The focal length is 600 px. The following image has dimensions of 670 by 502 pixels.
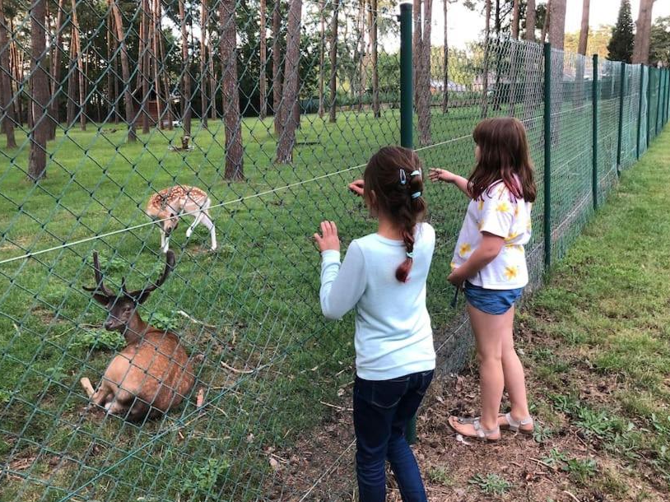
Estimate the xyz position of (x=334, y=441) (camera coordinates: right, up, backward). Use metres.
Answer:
(0.00, -1.02, -3.20)

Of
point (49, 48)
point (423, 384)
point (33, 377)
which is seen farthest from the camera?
point (33, 377)

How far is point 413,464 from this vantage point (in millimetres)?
2517

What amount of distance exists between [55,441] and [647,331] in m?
4.17

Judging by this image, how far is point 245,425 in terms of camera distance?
3.23 metres

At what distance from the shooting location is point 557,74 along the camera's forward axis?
19.1 feet

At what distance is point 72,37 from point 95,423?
2.35 metres

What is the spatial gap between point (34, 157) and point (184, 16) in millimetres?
10596

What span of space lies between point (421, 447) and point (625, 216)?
6.02 metres

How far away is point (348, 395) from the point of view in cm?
364

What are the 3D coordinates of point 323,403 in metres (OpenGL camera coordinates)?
(-0.07, -0.90, -3.50)

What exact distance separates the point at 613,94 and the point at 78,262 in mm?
8151

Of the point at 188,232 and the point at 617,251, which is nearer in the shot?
the point at 188,232

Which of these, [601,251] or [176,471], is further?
[601,251]

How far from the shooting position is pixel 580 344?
14.6ft

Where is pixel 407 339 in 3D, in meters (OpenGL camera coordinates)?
(0.28, -0.34, -2.29)

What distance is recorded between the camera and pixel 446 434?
3451 millimetres

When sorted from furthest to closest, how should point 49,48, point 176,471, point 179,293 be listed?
point 179,293
point 176,471
point 49,48

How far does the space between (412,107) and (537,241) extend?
9.95 ft

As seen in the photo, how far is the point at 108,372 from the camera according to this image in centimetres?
364

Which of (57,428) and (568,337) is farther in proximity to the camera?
(568,337)

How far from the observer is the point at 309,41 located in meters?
2.80

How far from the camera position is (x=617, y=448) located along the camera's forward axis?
3.23 meters
